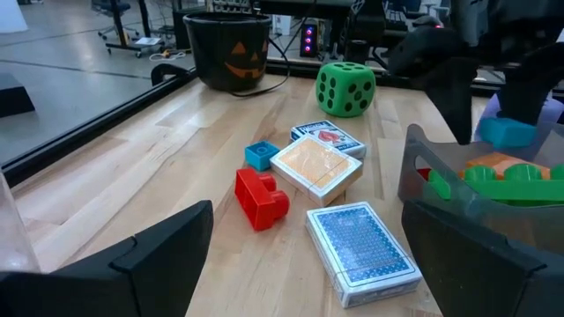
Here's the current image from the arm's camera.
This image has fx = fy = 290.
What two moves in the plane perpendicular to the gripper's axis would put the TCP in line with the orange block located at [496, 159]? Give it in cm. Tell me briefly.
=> Go 20.9 cm right and 4.3 cm down.
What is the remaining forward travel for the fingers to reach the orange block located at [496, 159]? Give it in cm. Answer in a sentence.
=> The axial distance from the jaws to the orange block located at [496, 159] is 18.0 cm.
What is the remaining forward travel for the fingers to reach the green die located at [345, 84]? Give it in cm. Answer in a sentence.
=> The axial distance from the jaws to the green die located at [345, 84] is 40.3 cm.
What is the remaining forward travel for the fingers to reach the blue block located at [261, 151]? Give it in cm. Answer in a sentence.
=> The axial distance from the jaws to the blue block located at [261, 151] is 25.9 cm.
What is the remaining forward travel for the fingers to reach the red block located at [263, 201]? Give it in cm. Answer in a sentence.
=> The axial distance from the jaws to the red block located at [263, 201] is 14.7 cm.
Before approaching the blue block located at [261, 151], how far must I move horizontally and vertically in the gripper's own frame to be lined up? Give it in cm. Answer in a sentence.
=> It's 4.1 cm left and 6.0 cm down in the gripper's frame.
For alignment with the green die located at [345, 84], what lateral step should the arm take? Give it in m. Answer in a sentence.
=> The side-to-side move that centers the gripper on the green die located at [345, 84] is 0.092 m right.
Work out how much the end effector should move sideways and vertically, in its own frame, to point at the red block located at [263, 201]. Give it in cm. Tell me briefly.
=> It's 3.1 cm left and 7.4 cm down.
